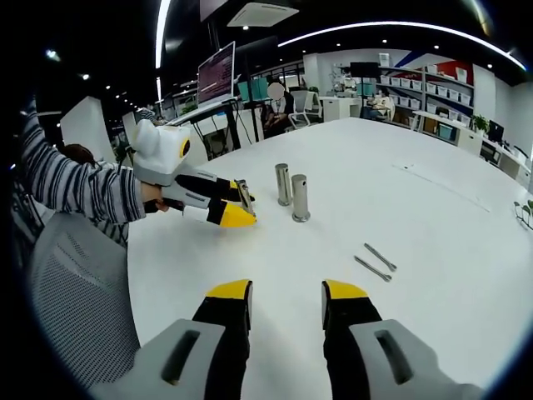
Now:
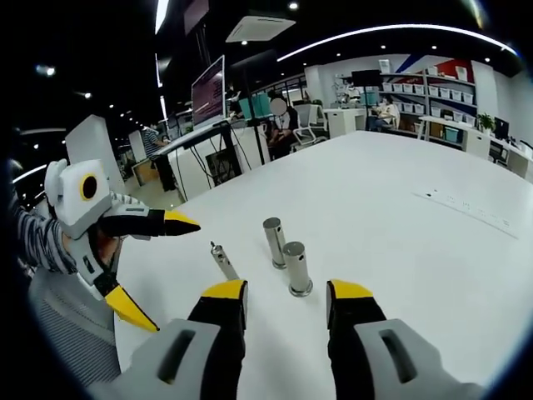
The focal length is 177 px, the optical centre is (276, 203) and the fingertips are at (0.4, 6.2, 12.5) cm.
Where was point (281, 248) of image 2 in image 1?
[286, 189]
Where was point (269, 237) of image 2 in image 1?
[278, 179]
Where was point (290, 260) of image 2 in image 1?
[294, 189]
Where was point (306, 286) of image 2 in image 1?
[306, 214]
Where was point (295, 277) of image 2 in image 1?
[298, 203]
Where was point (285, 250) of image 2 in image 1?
[290, 185]
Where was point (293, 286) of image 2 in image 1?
[296, 213]
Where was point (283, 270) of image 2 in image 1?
[287, 206]
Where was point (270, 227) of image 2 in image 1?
[279, 168]
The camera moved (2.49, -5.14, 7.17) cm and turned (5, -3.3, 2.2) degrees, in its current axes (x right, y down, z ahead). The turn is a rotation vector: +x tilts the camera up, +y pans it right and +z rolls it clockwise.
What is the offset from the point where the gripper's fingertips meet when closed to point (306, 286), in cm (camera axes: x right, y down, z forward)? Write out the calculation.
In image 1: (306, 214)
Lens distortion: too large to triangulate
Depth by eye ≈ 16.6 cm
Right of the camera ≈ 3.1 cm
Down from the camera ≈ 8.5 cm
Offset = (right, down, depth) − fingertips = (3.1, 8.5, 16.6) − (0.4, 6.2, 12.5) = (2.7, 2.3, 4.1) cm
Would closing now pinch that exact spot? no
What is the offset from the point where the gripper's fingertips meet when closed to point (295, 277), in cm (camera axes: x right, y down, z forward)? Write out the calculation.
In image 1: (298, 203)
Lens distortion: too large to triangulate
Depth by eye ≈ 15.4 cm
Right of the camera ≈ 1.7 cm
Down from the camera ≈ 6.9 cm
Offset = (right, down, depth) − fingertips = (1.7, 6.9, 15.4) − (0.4, 6.2, 12.5) = (1.3, 0.7, 2.9) cm
Would closing now pinch that exact spot? no
